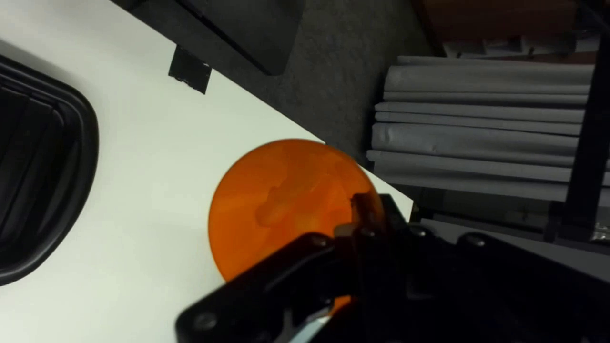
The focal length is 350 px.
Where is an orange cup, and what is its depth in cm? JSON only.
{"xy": [290, 186], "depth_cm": 18.3}
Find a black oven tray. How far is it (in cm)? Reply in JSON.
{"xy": [90, 128], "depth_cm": 28.6}
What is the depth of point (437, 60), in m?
2.398
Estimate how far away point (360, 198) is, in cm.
16.2
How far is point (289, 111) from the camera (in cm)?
172.3
